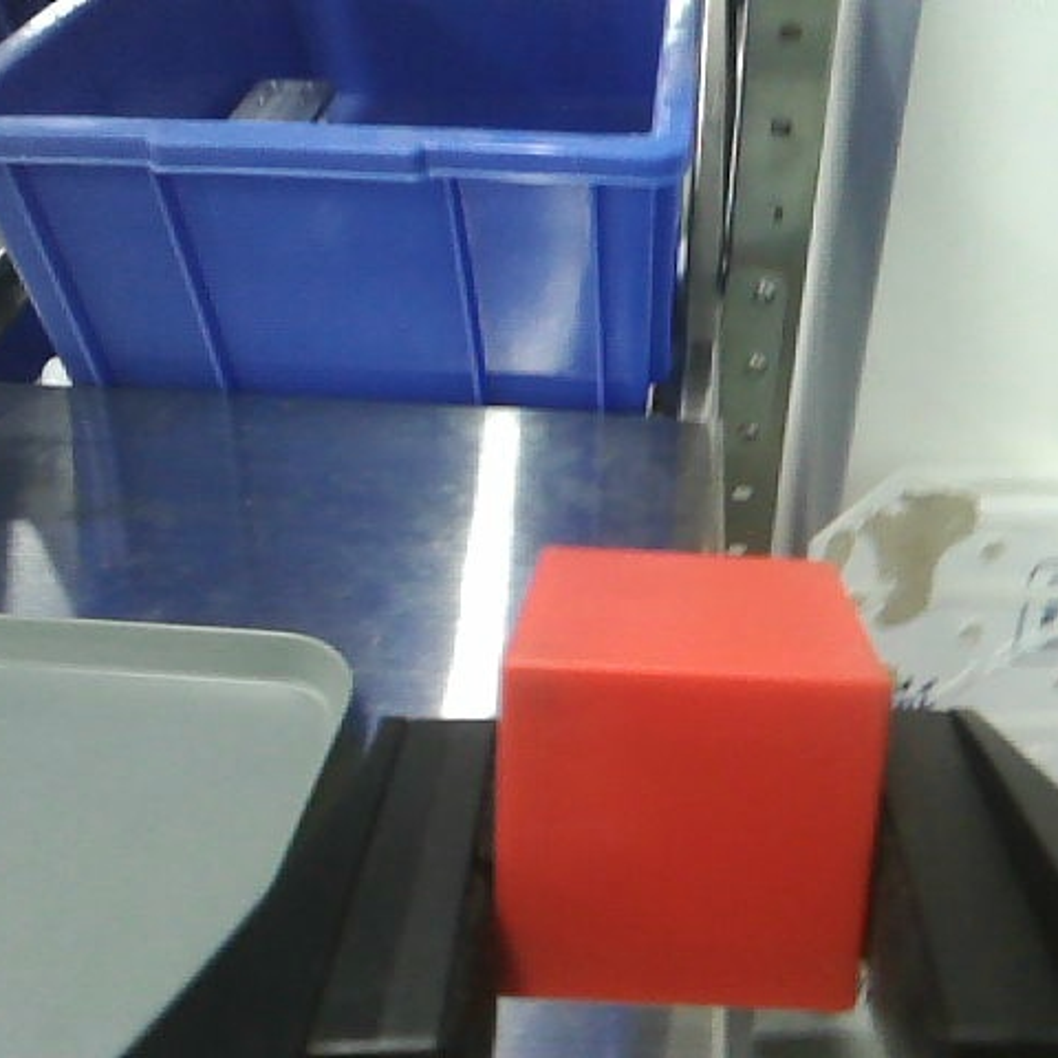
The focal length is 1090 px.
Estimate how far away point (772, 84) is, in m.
0.576
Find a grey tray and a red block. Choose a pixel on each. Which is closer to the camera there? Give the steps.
Grey tray: pixel (150, 754), depth: about 35.8 cm
Red block: pixel (693, 721), depth: about 9.2 cm
Compare the depths: 9.2 < 35.8
Closer: red block
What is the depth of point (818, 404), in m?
0.825
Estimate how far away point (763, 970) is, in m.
0.096
